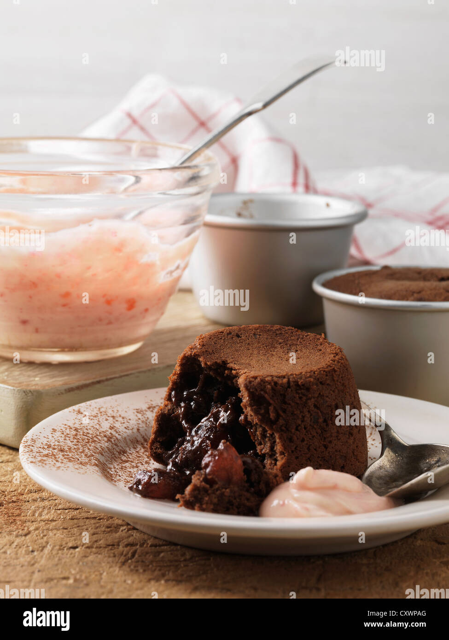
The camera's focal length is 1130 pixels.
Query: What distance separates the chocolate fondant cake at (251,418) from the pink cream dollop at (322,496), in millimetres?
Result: 42
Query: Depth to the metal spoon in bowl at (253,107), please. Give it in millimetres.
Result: 523
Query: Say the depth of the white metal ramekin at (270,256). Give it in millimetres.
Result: 543
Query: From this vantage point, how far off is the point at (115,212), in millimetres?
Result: 464
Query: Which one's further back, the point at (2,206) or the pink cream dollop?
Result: point at (2,206)
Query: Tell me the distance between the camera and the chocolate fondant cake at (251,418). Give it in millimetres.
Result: 393
